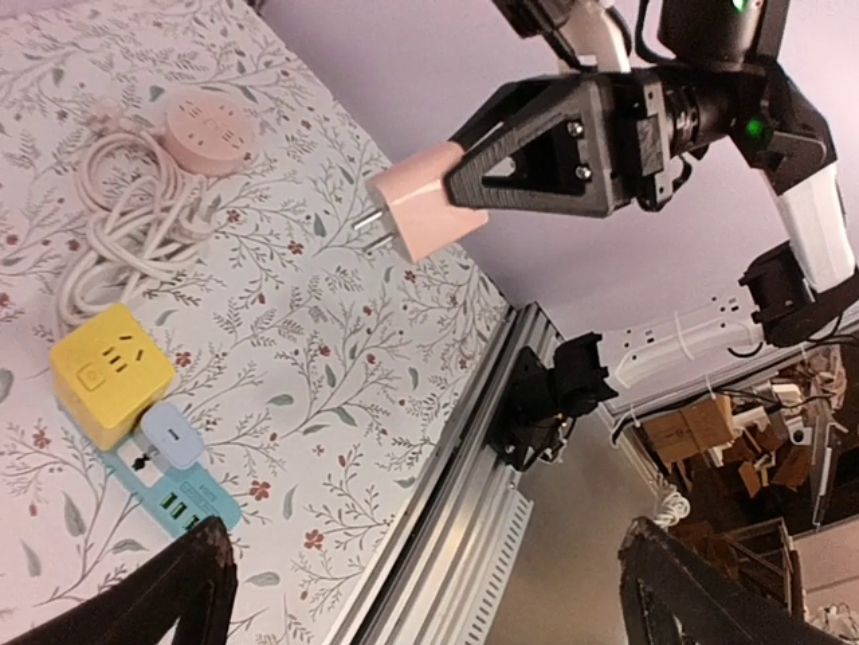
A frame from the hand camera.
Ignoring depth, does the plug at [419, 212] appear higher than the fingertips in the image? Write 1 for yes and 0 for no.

1.

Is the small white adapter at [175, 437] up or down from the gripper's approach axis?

Move the gripper down.

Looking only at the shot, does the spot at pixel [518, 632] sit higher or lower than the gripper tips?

In the shot, the spot at pixel [518, 632] appears lower than the gripper tips.

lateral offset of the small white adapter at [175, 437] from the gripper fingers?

It's 15.3 centimetres to the left.

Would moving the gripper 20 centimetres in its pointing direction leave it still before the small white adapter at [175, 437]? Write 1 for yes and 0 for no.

0

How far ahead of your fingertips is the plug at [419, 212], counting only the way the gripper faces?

Something like 12.8 centimetres.

